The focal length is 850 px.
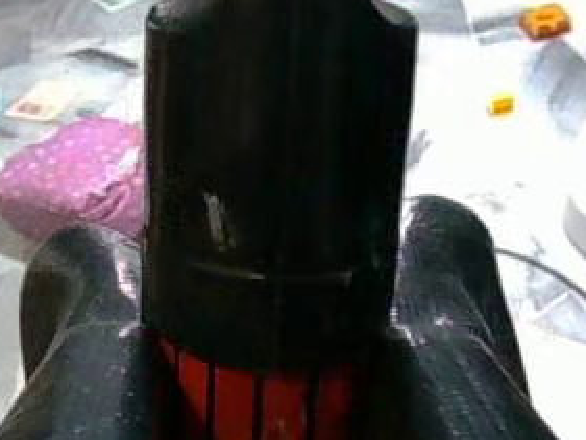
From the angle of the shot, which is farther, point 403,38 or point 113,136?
point 113,136

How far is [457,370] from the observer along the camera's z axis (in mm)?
69

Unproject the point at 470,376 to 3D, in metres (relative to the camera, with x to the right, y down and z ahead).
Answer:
(0.014, 0.012, 0.069)

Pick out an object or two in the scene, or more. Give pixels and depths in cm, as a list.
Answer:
- red-and-black handle (274, 182): 6.7 cm

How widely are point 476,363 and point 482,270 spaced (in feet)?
0.07

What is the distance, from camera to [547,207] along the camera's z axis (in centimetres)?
120.2

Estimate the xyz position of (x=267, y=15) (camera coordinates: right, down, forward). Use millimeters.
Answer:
(-2, -15, 64)

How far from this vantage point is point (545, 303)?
107.9 cm

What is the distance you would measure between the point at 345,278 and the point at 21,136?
5.272 ft

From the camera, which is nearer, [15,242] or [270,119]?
[270,119]

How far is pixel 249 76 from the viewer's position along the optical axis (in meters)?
0.07

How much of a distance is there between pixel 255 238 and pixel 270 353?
0.01 m

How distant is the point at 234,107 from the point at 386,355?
26 mm

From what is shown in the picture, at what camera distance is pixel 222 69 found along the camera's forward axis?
0.07 meters

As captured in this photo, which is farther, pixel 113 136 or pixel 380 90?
pixel 113 136

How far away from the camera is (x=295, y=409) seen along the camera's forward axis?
0.244 feet

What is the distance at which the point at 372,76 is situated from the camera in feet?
0.22

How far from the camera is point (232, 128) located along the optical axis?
66mm
